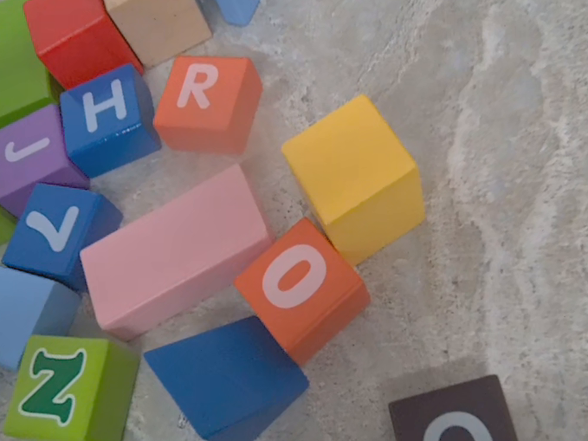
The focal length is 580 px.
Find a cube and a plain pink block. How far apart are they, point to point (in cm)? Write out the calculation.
Cube: pixel (351, 161), depth: about 16.7 cm
Plain pink block: pixel (177, 255), depth: about 18.7 cm
Difference across the image: about 6.0 cm
Depth difference = 18.7 - 16.7 = 2.0 cm
Straight-line distance = sqrt(difference across the image^2 + depth difference^2) = sqrt(6.0^2 + 2.0^2) = 6.3 cm
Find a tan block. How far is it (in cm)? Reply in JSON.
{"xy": [154, 9], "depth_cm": 21.8}
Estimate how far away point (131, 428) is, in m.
0.186
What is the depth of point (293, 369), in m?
0.178
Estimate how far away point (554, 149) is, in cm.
18.8
